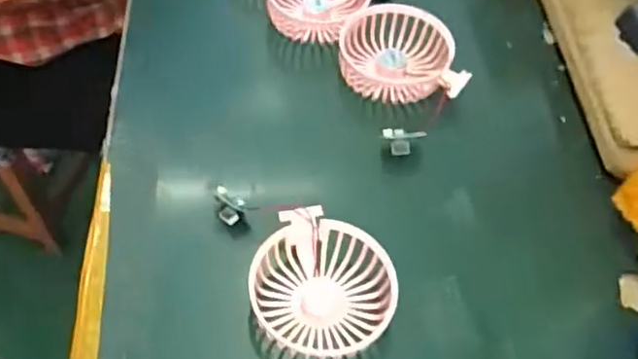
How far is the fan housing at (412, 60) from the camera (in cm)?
49.2
